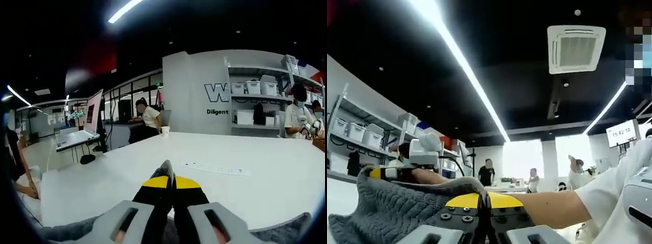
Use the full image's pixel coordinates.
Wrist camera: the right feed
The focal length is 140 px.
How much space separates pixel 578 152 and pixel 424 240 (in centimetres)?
657.1

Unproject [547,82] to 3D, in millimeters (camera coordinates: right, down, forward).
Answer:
(1183, -808, 2630)

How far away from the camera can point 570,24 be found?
129.1cm

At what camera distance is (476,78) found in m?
2.59

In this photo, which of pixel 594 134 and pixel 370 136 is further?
pixel 594 134

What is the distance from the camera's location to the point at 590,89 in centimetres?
257.4

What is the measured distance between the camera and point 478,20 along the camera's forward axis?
1496 mm

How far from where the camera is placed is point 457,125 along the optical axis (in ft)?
14.94

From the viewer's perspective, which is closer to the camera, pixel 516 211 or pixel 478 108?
pixel 516 211

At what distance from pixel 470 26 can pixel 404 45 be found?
109.6 cm

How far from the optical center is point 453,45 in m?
1.68

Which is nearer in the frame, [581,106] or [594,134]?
[581,106]

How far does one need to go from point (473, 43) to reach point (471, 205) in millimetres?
2197

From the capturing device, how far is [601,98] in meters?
2.86

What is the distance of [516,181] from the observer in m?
3.64

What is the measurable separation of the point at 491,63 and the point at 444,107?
1845 millimetres

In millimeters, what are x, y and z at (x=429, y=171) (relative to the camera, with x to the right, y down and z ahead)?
(-121, 100, 253)

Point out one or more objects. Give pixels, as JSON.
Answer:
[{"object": "towel", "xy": [384, 220]}]
